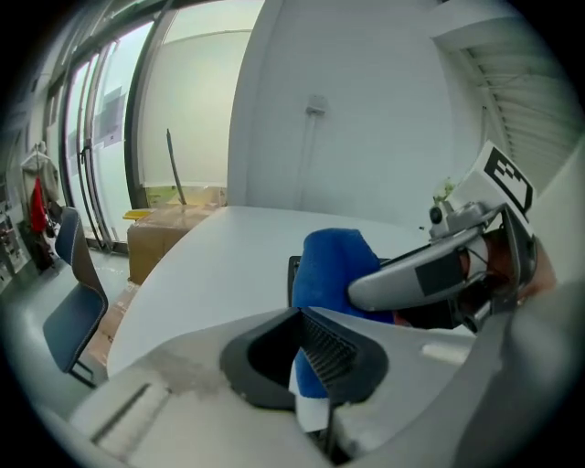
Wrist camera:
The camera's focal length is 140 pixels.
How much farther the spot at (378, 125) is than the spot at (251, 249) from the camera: 269 millimeters.
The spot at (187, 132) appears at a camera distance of 673 millimeters.
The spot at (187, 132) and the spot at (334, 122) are 965 millimeters apart.
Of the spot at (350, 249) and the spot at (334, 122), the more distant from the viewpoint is the spot at (334, 122).
